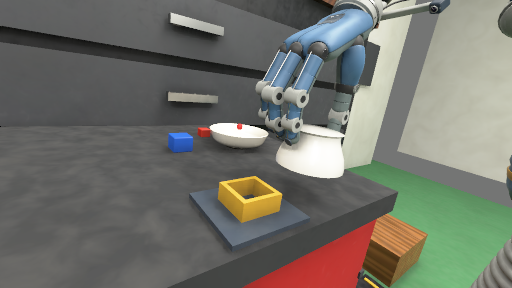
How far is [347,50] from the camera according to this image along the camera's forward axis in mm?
380

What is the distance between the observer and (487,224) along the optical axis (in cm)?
230.8

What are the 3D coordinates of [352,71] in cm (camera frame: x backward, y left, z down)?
(-39.0, -16.3, -12.3)

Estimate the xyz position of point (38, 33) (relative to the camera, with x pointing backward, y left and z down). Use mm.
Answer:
(-641, 604, -307)

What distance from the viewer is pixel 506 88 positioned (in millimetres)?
3723

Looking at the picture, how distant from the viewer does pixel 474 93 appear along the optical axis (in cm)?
402.8

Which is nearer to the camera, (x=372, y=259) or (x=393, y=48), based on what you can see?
(x=372, y=259)

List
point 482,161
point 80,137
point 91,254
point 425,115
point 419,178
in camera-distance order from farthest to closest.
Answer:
point 425,115, point 482,161, point 419,178, point 80,137, point 91,254

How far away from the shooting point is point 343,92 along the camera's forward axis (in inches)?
16.69

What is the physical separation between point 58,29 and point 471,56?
18.433 ft

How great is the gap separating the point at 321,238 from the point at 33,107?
837mm

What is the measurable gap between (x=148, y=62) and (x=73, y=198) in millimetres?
616

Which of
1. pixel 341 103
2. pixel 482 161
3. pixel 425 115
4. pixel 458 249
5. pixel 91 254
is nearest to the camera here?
pixel 91 254

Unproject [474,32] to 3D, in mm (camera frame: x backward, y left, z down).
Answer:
(-3986, -3772, -1925)

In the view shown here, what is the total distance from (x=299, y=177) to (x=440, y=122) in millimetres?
5221

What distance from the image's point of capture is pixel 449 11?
166.78 inches

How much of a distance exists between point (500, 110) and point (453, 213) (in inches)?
105.24

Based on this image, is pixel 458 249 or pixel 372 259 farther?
pixel 458 249

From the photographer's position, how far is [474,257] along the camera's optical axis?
5.779 feet

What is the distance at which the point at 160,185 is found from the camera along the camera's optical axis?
413 mm

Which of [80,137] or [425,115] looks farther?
[425,115]

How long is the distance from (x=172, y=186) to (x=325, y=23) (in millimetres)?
386

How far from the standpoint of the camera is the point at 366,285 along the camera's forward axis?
1.34 m
